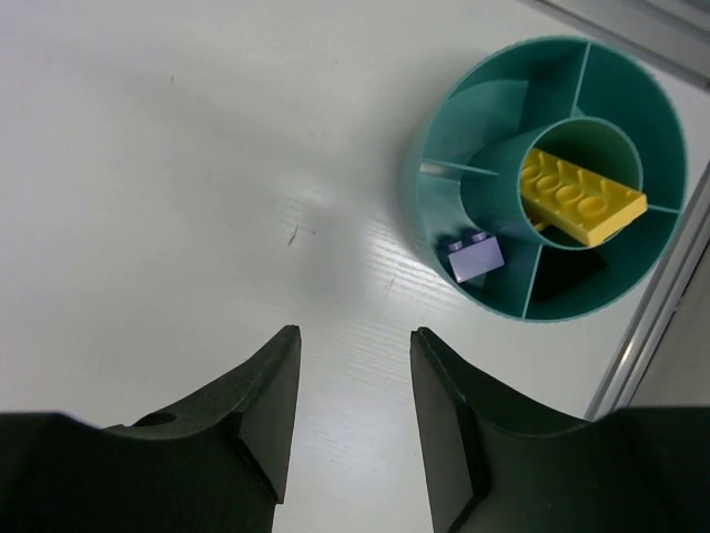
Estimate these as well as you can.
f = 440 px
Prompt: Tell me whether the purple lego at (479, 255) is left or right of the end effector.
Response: Right.

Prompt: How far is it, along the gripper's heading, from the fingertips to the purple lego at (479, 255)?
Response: Around 4.0 inches.

